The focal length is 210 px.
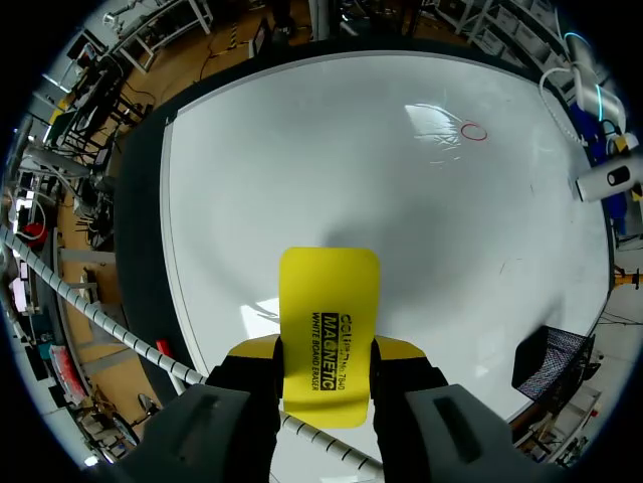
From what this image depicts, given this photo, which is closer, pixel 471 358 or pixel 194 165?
pixel 471 358

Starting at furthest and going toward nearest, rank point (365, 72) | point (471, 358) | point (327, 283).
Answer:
point (365, 72) → point (471, 358) → point (327, 283)

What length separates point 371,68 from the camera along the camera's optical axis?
191 millimetres

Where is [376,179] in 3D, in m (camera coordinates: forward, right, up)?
(0.179, 0.044, 0.060)

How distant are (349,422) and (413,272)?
129 millimetres

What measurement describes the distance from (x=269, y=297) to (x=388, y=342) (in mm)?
115

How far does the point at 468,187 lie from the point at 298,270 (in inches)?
7.47

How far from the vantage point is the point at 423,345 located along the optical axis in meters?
0.166

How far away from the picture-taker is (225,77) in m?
0.204

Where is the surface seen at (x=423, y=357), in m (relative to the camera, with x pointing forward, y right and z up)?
(0.077, 0.042, -0.049)

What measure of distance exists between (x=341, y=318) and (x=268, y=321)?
0.344 feet

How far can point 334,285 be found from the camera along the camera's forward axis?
0.308 ft

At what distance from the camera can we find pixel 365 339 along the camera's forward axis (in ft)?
0.303

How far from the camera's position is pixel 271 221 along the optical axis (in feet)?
0.592

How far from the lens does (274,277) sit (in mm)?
177

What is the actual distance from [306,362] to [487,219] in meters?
0.210

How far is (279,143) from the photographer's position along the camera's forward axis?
0.186 metres

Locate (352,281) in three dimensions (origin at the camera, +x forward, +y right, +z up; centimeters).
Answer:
(9.4, 1.1, -1.6)

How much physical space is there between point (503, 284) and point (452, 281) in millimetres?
74

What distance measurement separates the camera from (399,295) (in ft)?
0.559

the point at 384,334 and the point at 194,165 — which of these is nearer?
the point at 384,334

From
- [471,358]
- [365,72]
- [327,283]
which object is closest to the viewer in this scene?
[327,283]

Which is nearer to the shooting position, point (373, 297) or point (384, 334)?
point (373, 297)
